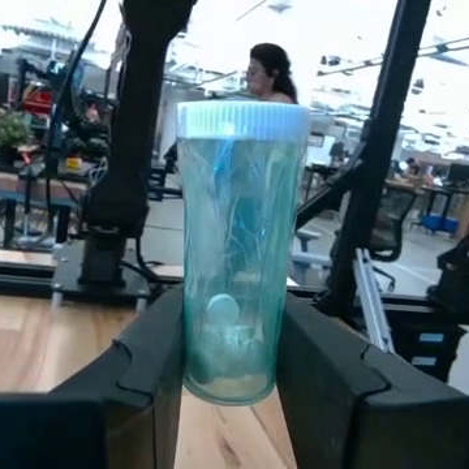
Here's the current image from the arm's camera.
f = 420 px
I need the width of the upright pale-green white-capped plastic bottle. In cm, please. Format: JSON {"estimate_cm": 2.2}
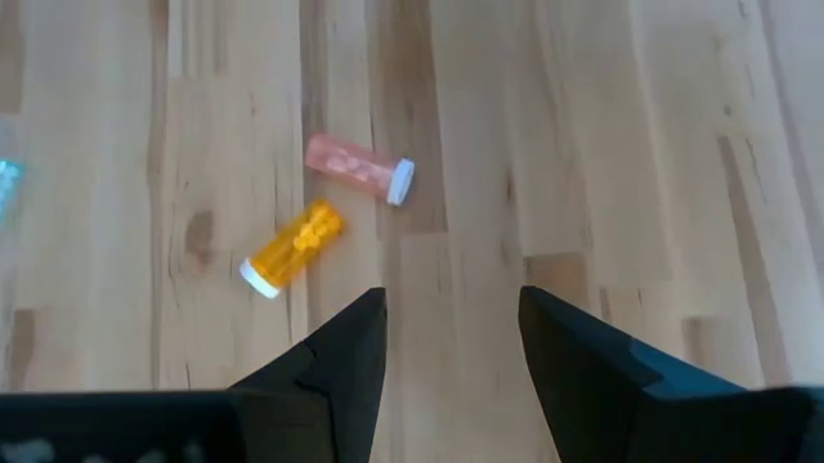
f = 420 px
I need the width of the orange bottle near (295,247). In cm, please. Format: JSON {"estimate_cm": 2.5}
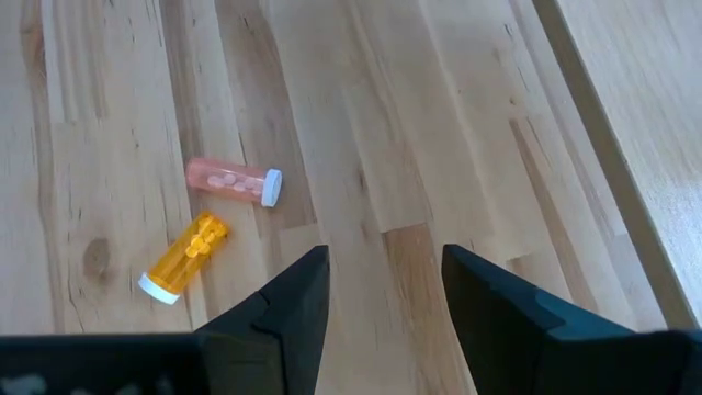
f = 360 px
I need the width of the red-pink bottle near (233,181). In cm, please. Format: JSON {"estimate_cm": 2.3}
